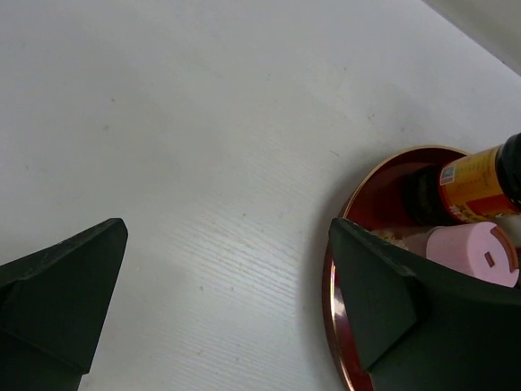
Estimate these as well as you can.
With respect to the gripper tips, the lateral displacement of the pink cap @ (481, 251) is 16cm right.
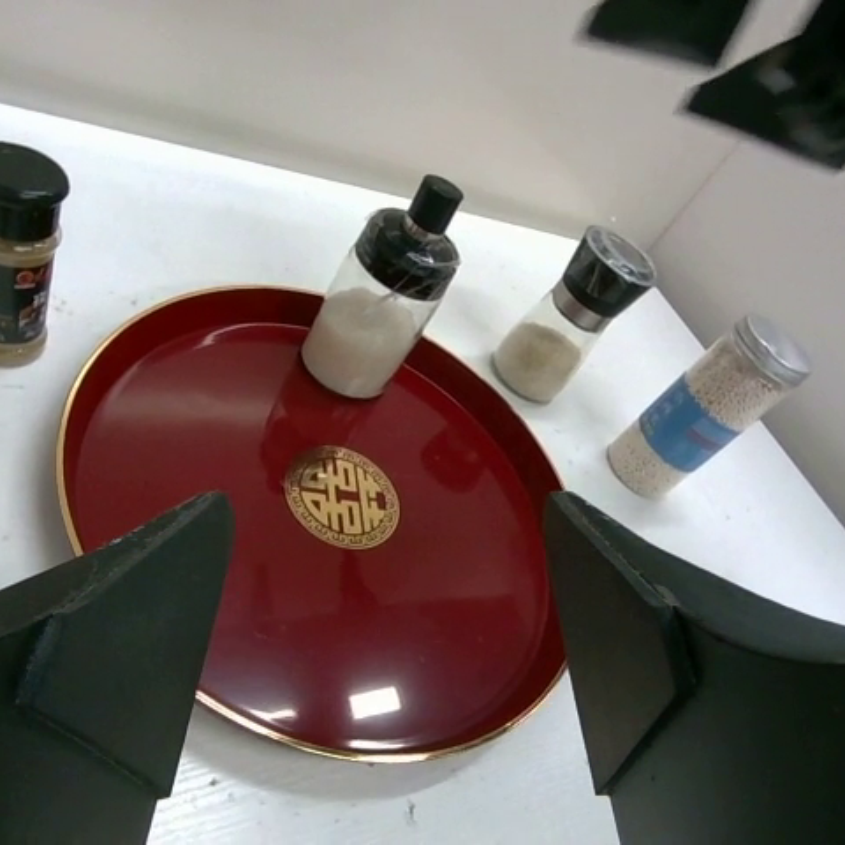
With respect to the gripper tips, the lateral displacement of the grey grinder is 13cm right.
